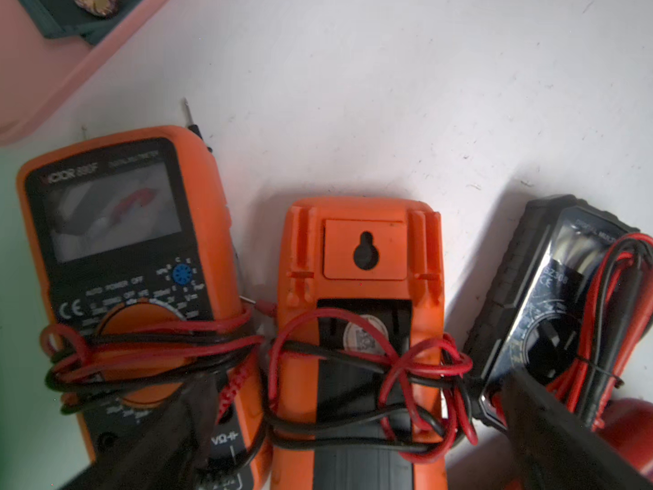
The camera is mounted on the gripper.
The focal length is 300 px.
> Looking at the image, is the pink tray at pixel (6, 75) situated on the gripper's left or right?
I'm going with left.
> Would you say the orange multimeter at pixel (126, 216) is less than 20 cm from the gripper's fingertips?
yes
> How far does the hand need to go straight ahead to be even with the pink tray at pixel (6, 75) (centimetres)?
Approximately 12.5 cm.
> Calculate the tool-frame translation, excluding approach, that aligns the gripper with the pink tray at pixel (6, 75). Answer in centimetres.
Move the gripper 20.2 cm left and 7.5 cm up.
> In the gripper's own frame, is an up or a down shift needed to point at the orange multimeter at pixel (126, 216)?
Move the gripper up.
